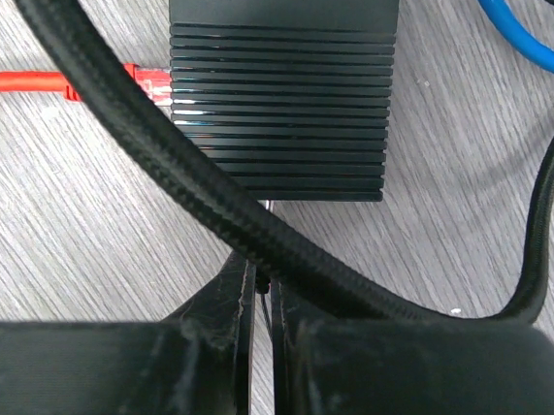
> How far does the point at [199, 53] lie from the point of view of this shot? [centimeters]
Approximately 12 cm.
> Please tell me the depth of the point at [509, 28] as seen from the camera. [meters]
0.13 m or so.
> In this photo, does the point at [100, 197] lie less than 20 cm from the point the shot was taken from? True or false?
true
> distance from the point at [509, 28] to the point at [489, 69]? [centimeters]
About 2 cm apart.
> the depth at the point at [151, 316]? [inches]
Close to 7 in.
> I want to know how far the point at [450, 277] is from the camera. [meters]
The depth is 0.17 m.
